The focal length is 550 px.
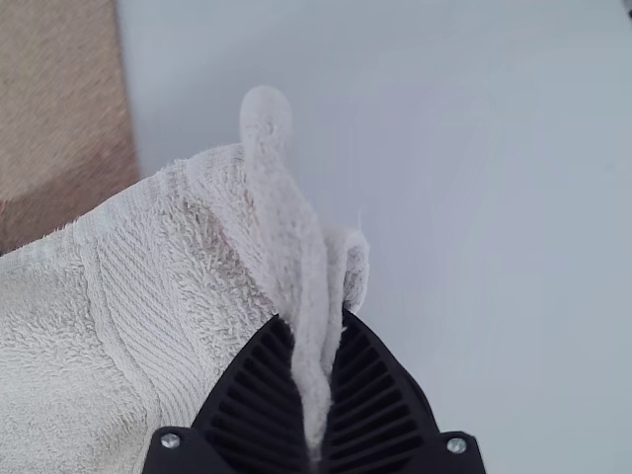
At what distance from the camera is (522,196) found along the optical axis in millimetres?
154

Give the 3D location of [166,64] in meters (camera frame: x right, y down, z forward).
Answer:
(-0.050, -0.060, 0.160)

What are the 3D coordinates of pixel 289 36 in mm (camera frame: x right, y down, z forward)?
(-10, -66, 158)

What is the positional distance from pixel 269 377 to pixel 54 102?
12.1 centimetres

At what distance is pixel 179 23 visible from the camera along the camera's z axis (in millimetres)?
159

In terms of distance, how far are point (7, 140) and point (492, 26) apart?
17.2 centimetres

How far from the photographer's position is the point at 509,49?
0.506 feet

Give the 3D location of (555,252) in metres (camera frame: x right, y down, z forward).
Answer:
(0.071, 0.001, 0.154)

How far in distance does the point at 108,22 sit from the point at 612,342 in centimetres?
20.1

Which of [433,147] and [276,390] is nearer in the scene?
[276,390]

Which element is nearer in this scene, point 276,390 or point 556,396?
point 276,390

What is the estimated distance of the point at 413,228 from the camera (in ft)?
0.515

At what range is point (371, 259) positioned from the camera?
0.158 meters

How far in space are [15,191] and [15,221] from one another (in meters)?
0.011

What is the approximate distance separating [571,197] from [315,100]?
0.085m

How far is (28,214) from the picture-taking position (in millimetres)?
162

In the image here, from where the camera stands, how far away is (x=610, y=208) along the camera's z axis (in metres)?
0.152

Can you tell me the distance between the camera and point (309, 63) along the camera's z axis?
0.518ft

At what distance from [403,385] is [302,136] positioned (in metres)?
0.082

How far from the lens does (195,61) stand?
159mm

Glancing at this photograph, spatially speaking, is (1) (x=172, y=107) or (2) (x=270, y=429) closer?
(2) (x=270, y=429)
